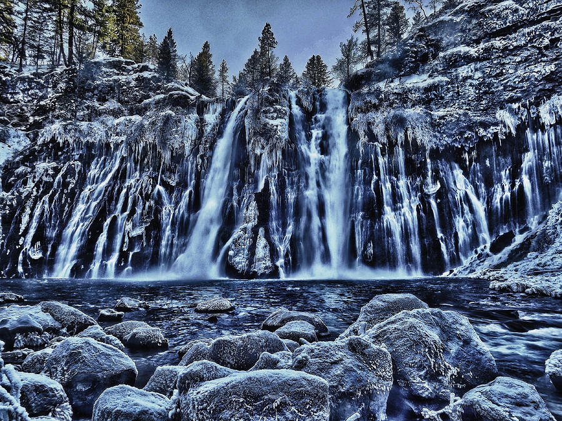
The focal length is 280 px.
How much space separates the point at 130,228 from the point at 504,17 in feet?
107

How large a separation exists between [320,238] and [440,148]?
10711 millimetres

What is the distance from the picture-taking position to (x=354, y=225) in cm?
2027

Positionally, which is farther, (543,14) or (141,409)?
(543,14)

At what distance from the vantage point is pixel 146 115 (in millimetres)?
25969

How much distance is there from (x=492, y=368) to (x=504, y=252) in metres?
15.4

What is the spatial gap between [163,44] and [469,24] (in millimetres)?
37186

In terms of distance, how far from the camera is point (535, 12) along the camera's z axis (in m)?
20.1

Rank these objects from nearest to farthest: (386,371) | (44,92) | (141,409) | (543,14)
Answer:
1. (141,409)
2. (386,371)
3. (543,14)
4. (44,92)

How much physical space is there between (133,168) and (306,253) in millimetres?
16145

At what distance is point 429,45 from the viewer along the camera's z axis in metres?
24.9

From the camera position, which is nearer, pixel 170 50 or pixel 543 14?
pixel 543 14

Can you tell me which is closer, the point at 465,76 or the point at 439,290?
the point at 439,290

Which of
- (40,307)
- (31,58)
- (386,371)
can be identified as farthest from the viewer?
(31,58)

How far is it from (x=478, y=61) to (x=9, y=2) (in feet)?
152

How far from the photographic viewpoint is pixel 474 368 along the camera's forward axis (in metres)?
3.64

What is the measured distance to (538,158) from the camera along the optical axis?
1717cm

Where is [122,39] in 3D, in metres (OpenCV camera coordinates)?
(-22.07, -23.90, 39.53)

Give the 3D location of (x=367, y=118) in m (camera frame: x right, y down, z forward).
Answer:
(7.03, -7.48, 23.03)

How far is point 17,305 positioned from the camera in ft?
20.5

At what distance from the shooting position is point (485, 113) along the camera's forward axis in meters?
19.7

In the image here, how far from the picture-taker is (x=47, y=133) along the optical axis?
81.1 feet

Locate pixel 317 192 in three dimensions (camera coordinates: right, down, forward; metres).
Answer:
(2.80, -1.36, 21.72)
